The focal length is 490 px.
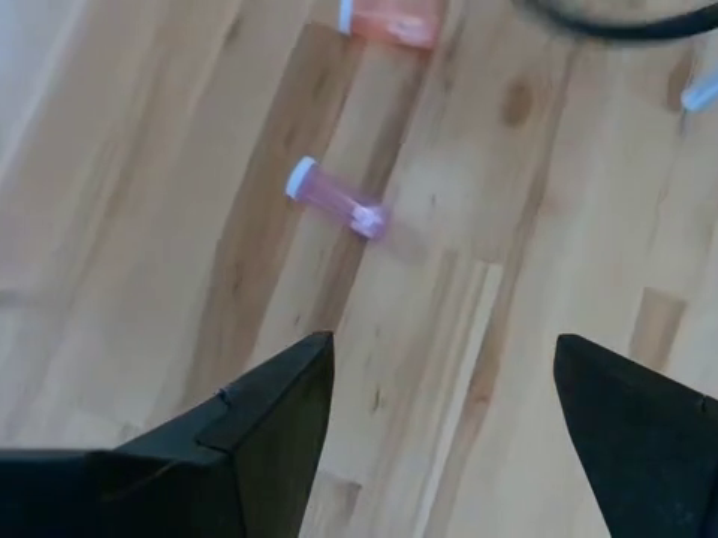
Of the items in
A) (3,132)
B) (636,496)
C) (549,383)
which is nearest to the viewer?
(636,496)

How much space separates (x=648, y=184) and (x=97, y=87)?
14.53 inches

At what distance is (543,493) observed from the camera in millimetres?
293

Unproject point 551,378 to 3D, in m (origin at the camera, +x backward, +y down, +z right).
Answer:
(-0.300, 0.071, 0.124)

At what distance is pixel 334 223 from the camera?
0.314m

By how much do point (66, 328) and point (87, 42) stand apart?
0.182 m

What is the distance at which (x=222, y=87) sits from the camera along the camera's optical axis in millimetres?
325

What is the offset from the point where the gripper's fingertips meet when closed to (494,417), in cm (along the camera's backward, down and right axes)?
(-19.1, 7.4, 6.4)

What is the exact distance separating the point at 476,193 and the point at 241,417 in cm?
27.3

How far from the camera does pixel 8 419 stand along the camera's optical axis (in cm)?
30.4

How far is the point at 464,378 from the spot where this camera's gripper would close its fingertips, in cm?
20.5

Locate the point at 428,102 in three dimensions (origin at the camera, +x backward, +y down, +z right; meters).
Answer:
(-0.323, -0.112, 0.047)

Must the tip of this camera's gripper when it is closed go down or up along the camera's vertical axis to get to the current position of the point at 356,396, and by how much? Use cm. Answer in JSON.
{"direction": "down", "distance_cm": 5.9}

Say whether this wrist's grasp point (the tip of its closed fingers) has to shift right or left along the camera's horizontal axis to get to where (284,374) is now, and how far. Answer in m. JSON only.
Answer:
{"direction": "left", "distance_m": 0.034}

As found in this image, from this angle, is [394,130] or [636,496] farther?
[394,130]

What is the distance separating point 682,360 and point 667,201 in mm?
109

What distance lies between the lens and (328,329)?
1.006ft

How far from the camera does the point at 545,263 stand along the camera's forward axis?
1.013 feet

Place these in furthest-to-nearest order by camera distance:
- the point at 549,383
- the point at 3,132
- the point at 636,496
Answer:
the point at 3,132 → the point at 549,383 → the point at 636,496

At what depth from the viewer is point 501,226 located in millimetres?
312

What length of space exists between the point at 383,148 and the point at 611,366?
0.258 m

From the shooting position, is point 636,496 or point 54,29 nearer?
point 636,496

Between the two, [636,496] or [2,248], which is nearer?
[636,496]

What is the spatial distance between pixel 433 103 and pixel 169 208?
18.3 cm

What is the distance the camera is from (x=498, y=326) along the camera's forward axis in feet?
1.000

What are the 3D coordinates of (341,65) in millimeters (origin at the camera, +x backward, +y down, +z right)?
(-326, -136, -11)

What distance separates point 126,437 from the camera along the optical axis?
0.302 meters
